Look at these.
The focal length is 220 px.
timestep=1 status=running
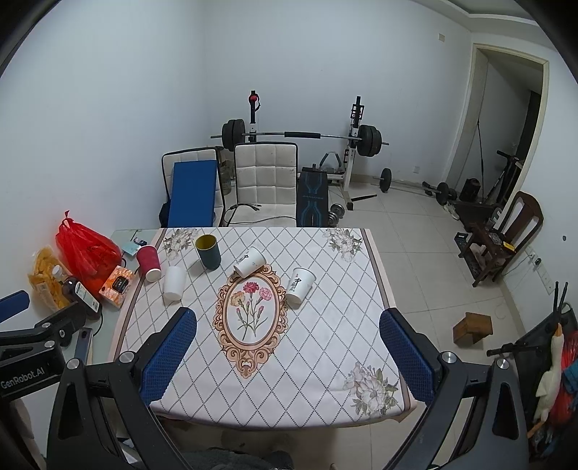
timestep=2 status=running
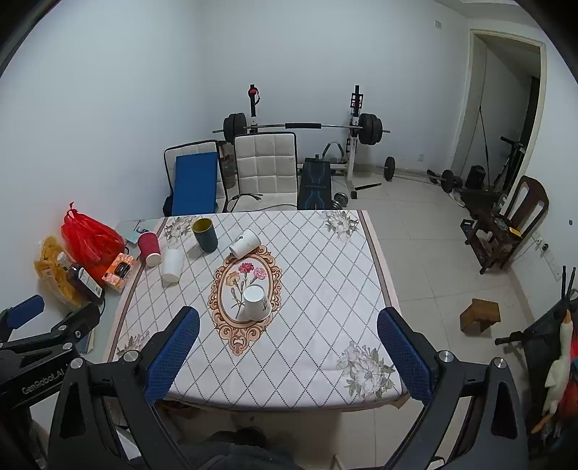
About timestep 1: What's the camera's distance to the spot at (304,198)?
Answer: 202.9 cm
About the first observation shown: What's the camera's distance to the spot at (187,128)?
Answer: 154.0 cm
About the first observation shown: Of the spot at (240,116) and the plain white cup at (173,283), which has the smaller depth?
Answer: The plain white cup at (173,283)
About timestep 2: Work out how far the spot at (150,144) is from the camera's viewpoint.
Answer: 109.1 cm
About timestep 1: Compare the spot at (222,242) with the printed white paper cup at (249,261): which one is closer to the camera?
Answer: The printed white paper cup at (249,261)
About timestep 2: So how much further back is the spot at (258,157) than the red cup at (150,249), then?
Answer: 68.3 cm
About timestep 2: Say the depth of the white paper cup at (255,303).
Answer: 51.4 cm
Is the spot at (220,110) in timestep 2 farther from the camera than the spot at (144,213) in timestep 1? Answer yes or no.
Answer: Yes
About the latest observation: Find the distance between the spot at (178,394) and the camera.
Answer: 41.3 cm
